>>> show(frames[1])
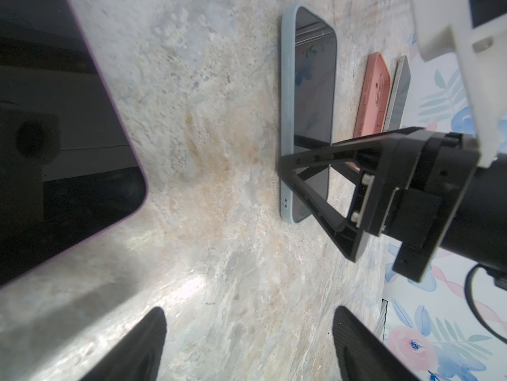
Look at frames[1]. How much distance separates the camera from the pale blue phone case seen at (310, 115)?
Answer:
17.8 cm.
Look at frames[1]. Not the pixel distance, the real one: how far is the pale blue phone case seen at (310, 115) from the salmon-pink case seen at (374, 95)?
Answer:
18.9 cm.
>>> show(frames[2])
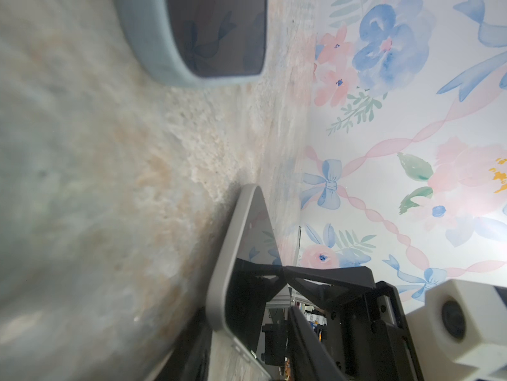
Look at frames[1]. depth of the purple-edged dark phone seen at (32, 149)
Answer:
6.5 cm.
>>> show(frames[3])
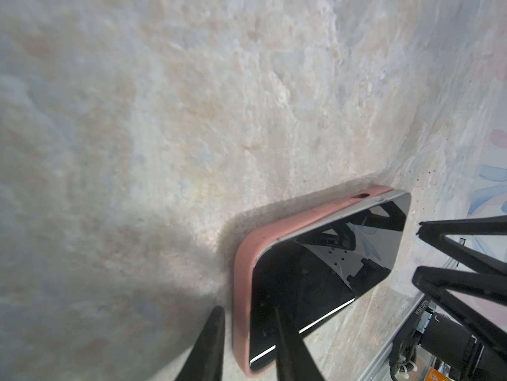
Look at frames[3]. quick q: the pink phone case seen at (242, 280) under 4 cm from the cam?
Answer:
Nope.
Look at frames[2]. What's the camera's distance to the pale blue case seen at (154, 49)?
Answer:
4.5 cm.
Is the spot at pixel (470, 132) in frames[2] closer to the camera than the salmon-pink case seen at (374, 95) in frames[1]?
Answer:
Nope.
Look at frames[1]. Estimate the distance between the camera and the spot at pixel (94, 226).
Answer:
7.9 cm.
